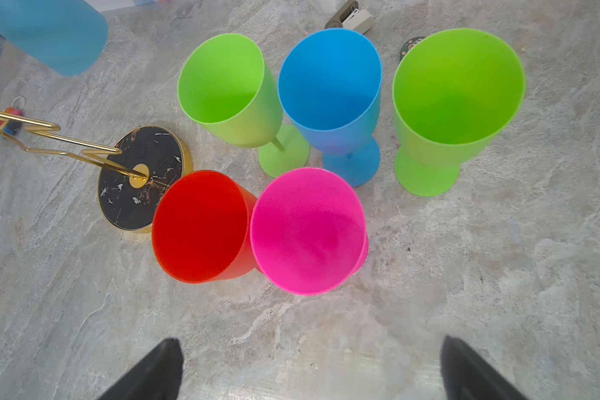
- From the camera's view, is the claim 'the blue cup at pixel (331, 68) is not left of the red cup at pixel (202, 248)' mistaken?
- no
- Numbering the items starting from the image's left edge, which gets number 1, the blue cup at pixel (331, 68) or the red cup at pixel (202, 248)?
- the red cup
